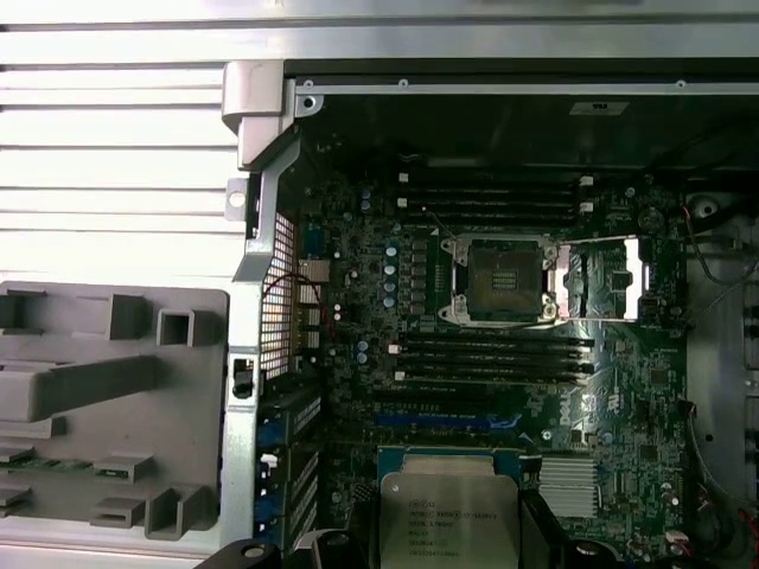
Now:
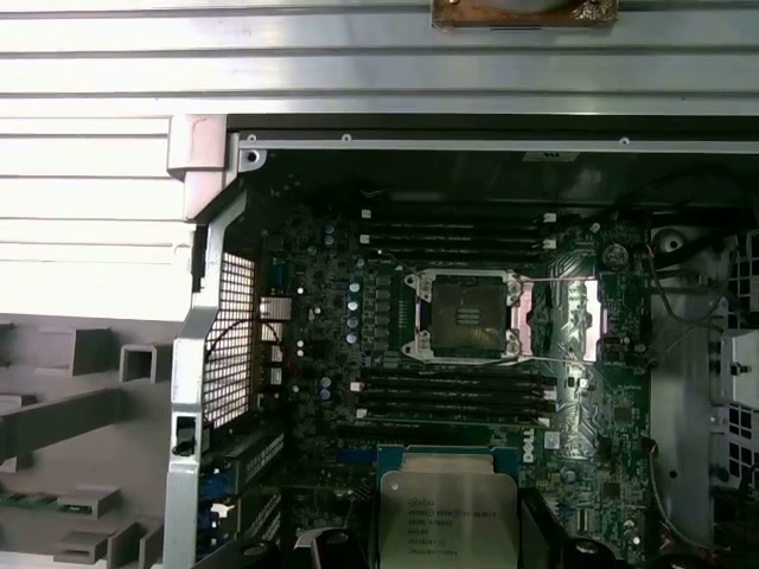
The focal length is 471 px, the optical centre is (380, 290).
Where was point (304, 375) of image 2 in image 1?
[341, 338]
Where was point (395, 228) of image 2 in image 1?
[431, 193]
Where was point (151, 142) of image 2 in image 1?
[184, 112]
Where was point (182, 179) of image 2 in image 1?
[235, 128]
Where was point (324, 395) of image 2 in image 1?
[361, 358]
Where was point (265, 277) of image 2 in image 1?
[302, 242]
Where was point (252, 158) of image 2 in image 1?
[308, 104]
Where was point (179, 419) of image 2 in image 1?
[236, 361]
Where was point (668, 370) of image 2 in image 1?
[703, 334]
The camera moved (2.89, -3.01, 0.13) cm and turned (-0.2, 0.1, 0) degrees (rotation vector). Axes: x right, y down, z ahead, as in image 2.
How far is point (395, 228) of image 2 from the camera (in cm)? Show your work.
Same point in image 1: (431, 193)
Lens distortion: small
Corrected for the turn = (431, 193) rotated by (0.2, -0.1, 0) degrees = (430, 191)
Disparity in y = 191 - 228 = -37 px
Pixels from centre = 191 - 290 = -99 px
Depth = (focal length × move down - pixels from centre × move ahead) / disparity = (471 × (-3.01) - (-99) × 0.13) / (-37) = (-1417.71 - (-12.87)) / (-37) = -1404.84 / (-37) = 38.0 cm
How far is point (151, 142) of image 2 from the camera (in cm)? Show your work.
Same point in image 1: (184, 112)
Lens distortion: small
Corrected for the turn = (184, 112) rotated by (0.2, -0.1, 0) degrees = (183, 110)
Disparity in x = 183 - 151 = 32 px
Pixels from centre = 183 - 380 = -197 px
Depth = (focal length × move right - pixels from centre × move ahead) / disparity = (471 × 2.89 - (-197) × 0.13) / 32 = (1361.19 - (-25.61)) / 32 = 1386.8 / 32 = 43.3 cm
